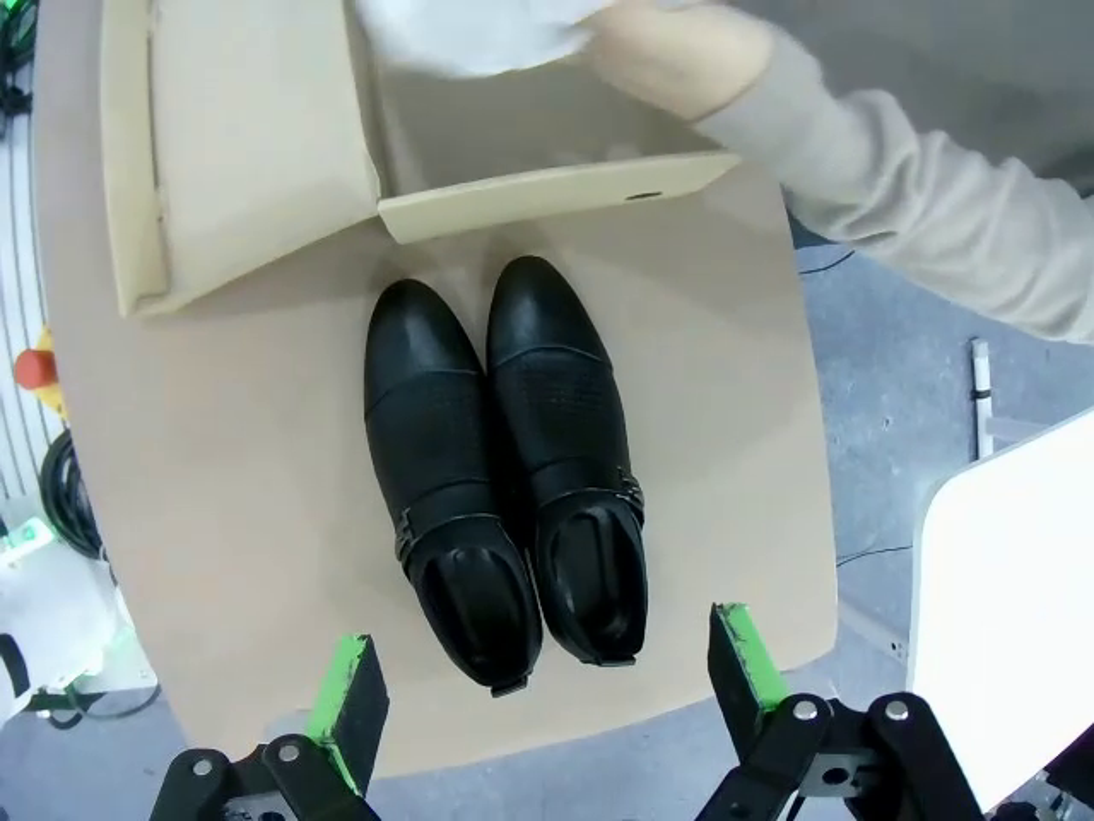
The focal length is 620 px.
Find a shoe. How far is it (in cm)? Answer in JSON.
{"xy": [428, 401], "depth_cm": 38.0}
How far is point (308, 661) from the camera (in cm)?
44.8
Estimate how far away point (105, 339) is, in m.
0.396
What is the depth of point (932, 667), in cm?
53.6
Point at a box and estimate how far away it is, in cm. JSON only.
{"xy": [260, 135], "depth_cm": 31.9}
